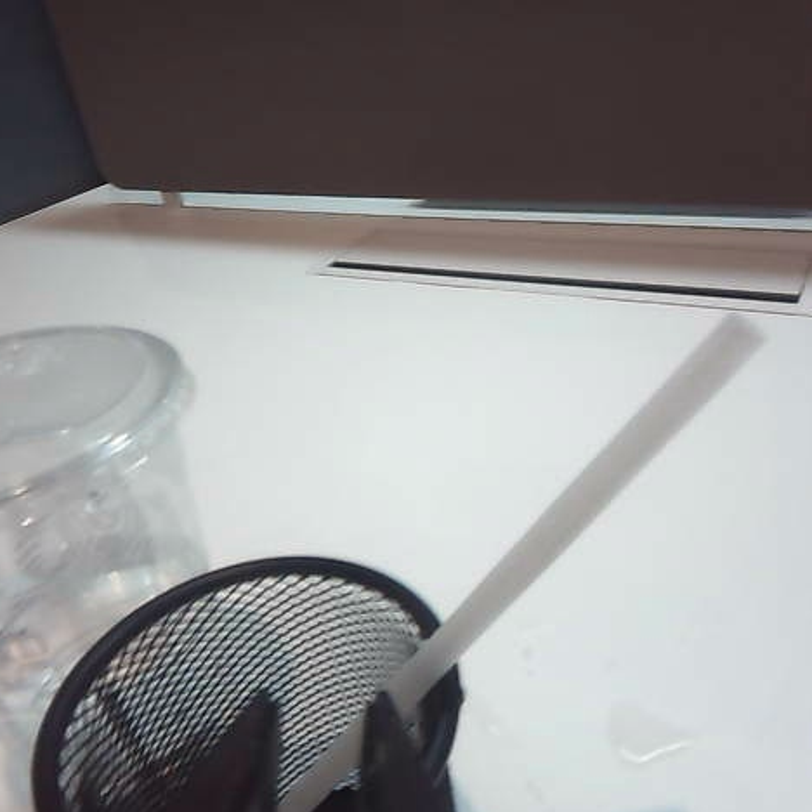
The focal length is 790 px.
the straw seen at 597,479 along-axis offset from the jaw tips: 24.4 cm.
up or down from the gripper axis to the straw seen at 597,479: Down.
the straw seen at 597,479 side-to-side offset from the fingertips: 9.9 cm right.
